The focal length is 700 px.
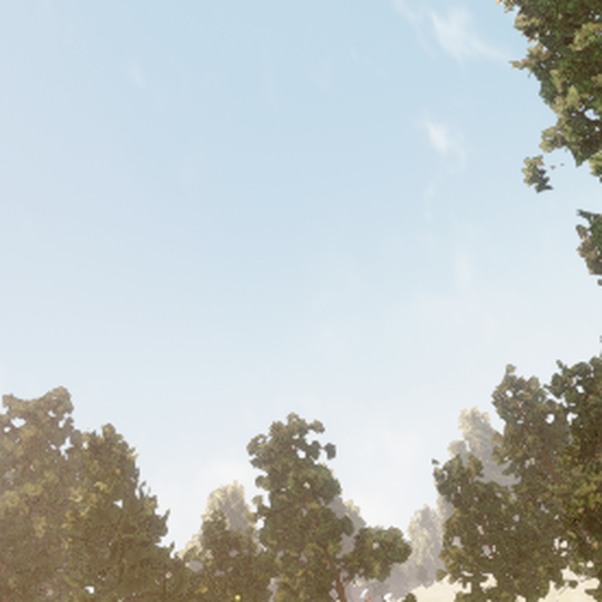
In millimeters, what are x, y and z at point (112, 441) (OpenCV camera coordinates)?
(-13054, 10499, 54711)

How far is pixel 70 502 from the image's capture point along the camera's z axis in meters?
56.0

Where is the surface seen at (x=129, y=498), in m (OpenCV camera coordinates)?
(-11.10, 13.75, 50.93)

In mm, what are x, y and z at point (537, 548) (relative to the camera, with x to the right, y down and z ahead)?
(16991, 17763, 46693)

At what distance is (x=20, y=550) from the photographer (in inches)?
2097

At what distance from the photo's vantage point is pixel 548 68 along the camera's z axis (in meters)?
45.0

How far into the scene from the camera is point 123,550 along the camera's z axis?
48.9 m

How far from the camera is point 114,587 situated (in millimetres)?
48337

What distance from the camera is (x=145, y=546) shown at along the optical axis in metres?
48.1

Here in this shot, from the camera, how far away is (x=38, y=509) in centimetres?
6564

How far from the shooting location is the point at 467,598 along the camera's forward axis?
45586 mm

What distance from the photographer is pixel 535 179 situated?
41.9 meters

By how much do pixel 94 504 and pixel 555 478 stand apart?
109 feet
